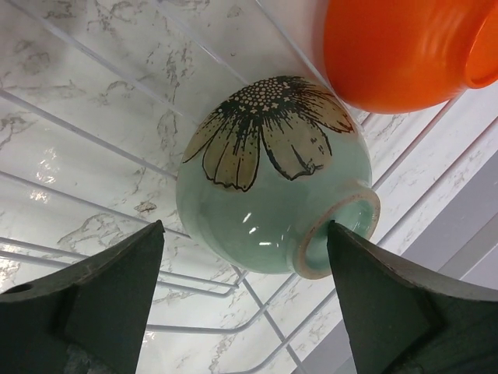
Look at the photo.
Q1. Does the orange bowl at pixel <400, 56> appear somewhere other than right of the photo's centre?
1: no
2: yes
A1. 1

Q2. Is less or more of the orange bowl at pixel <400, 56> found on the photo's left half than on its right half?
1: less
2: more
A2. 1

